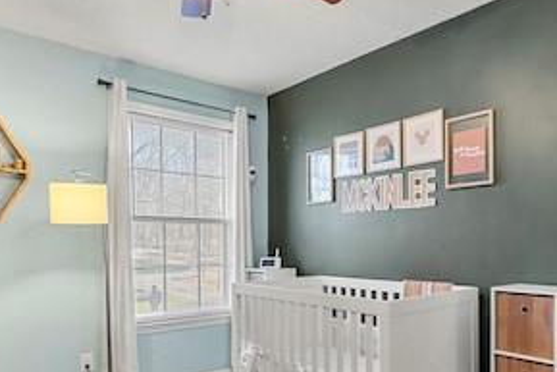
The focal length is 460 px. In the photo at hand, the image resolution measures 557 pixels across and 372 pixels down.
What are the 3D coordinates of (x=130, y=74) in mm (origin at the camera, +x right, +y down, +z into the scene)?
(-993, -734, 3690)

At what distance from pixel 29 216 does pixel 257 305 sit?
1.57 meters

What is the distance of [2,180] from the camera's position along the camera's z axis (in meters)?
3.18

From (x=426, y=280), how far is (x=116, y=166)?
2.21 meters

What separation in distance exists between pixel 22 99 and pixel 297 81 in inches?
74.1

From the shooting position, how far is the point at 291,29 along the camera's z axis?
10.0 feet

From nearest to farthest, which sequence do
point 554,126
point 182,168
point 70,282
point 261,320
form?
point 554,126 → point 261,320 → point 70,282 → point 182,168

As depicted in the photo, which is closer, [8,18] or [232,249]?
[8,18]

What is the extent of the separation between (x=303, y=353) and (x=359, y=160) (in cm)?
148

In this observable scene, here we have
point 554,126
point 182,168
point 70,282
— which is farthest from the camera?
point 182,168

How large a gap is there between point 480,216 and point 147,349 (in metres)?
2.55

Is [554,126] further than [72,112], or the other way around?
[72,112]

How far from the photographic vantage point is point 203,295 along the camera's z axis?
12.5 ft

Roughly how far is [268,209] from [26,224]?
1816 mm

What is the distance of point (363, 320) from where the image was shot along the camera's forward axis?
82.7 inches

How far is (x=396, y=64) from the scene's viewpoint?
3.14 m

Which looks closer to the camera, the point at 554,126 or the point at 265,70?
the point at 554,126

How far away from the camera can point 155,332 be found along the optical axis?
11.5 ft

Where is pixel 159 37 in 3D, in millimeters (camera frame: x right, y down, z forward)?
(-695, -878, 3273)

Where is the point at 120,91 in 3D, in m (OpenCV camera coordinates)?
(-1.02, -0.59, 3.52)

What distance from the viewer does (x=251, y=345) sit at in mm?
2795

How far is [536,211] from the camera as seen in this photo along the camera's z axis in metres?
2.22

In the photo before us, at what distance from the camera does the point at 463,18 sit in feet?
8.95
